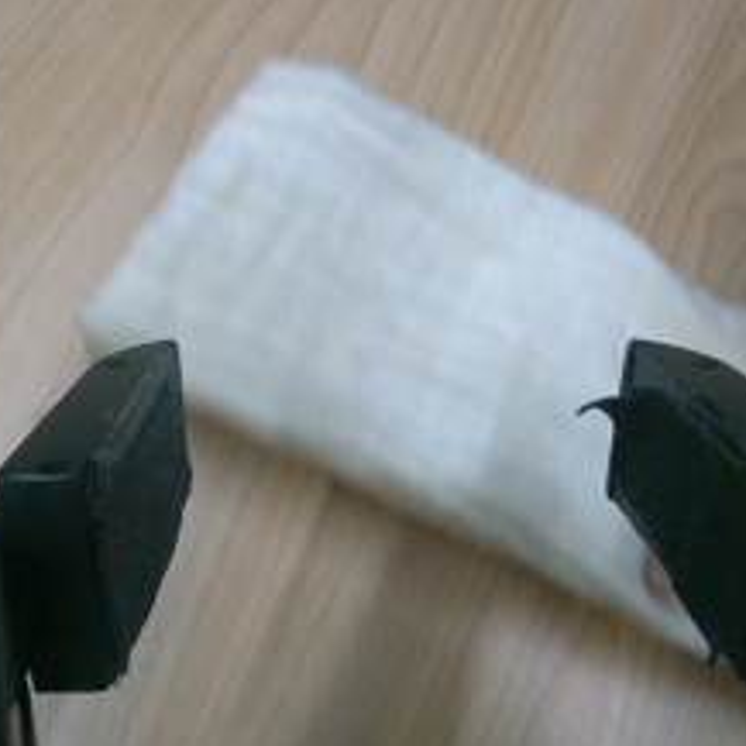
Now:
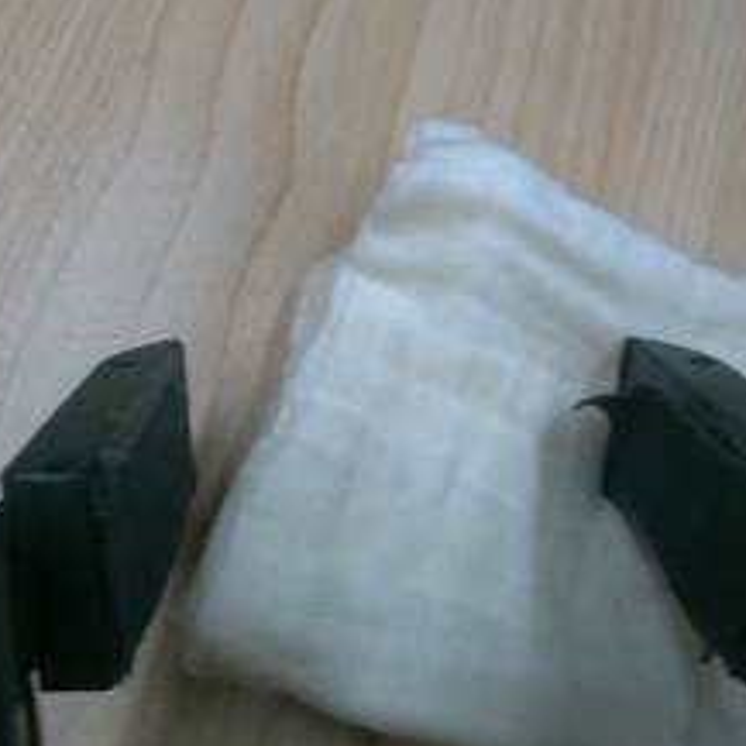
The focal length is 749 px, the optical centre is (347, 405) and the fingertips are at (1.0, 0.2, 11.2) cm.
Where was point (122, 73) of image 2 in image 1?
[131, 101]
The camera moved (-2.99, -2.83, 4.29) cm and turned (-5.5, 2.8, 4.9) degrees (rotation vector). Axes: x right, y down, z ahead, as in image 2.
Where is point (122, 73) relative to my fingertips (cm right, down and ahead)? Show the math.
Same point in image 1: (131, 101)
Lens distortion: small
Without the rotation = (131, 101) rotated by (5.5, -2.8, -4.9) degrees = (50, 30)
Parallax in x = 50 - 122 = -72 px
Pixels from centre = 50 - 347 = -297 px
Depth = (focal length * move right - pixels from centre * move ahead) / parallax = (749 * (-2.99) - (-297) * 4.29) / (-72) = (-2239.51 - (-1274.13)) / (-72) = -965.38 / (-72) = 13.4 cm
Right of the camera = (x - centre x) * depth / focal length = (122 - 347) * 13.4 / 749 = -4.0 cm
Down from the camera = (y - centre y) * depth / focal length = (73 - 405) * 13.4 / 749 = -5.9 cm
Offset = (right, down, depth) - fingertips = (-4.0, -5.9, 13.4) - (1.0, 0.2, 11.2) = (-5.0, -6.1, 2.2) cm
If I closed now, would that point be between the fingertips? no
